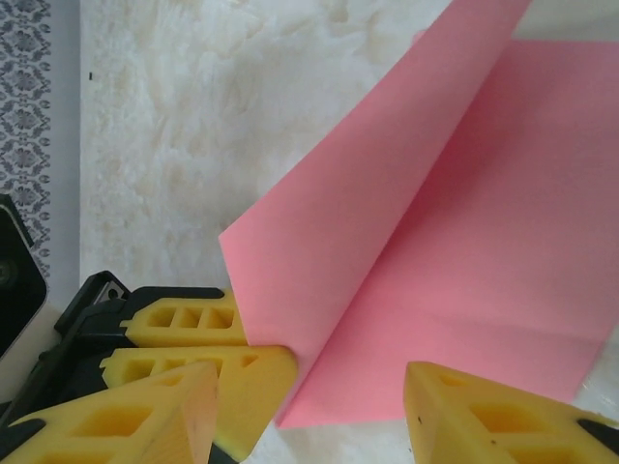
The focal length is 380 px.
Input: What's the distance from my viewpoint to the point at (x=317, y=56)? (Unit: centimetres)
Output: approx. 18.4 cm
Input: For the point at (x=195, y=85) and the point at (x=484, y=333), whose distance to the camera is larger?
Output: the point at (x=195, y=85)
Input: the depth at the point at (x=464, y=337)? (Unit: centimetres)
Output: approx. 13.0 cm
